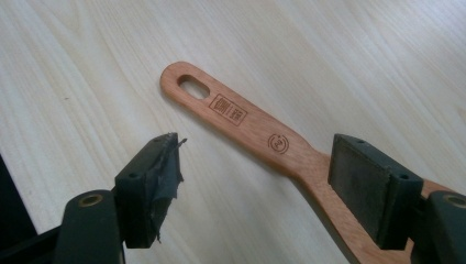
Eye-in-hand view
**Question:** Estimate the actual length of the spatula handle at pixel (242, 118). Use meters.
**Answer:** Around 0.100 meters long.

**Question:** What depth would a depth sensor at the camera report for the spatula handle at pixel (242, 118) (meters)?
**Answer:** That's 0.139 meters.

